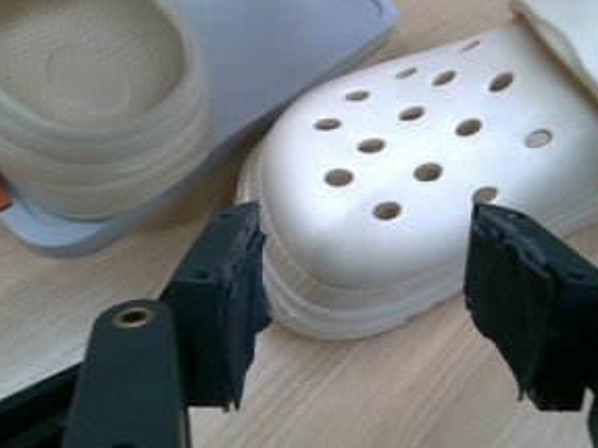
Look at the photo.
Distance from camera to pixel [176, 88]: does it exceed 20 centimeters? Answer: No.
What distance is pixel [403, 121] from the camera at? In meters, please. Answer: 0.162
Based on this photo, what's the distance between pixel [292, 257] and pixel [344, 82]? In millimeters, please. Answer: 76
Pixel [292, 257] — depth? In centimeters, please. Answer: 14.7
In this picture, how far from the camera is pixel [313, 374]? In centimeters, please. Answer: 18.1
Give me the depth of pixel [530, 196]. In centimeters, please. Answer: 15.5
